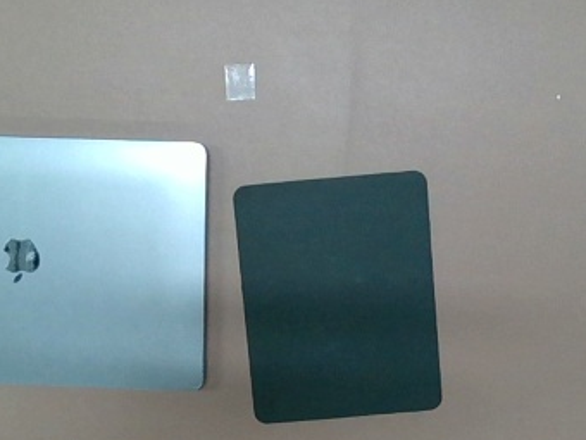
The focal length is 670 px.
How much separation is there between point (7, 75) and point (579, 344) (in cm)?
53.6

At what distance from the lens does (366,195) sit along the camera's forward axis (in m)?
0.562

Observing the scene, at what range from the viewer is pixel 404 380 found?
576 millimetres

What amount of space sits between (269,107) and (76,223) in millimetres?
188

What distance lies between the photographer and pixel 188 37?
0.552 m

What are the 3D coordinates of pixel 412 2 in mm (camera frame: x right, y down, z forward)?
(98, -178, 544)

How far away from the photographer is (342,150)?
558 mm

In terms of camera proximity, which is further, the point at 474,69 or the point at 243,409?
the point at 243,409

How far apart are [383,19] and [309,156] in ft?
0.416

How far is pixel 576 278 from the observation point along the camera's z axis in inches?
22.19

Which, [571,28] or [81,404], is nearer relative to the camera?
[571,28]

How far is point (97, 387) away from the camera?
1.890ft

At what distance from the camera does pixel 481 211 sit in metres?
0.560

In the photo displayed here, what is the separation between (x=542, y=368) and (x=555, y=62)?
25.9 cm

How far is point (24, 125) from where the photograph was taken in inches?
22.17

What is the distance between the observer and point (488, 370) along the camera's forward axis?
0.574 meters

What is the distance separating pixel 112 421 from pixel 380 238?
284mm

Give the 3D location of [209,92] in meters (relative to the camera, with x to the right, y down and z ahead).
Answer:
(-0.069, -0.106, 0.556)

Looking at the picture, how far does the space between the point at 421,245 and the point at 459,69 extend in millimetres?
149

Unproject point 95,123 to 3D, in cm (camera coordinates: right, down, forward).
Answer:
(-16.5, -8.1, 56.2)
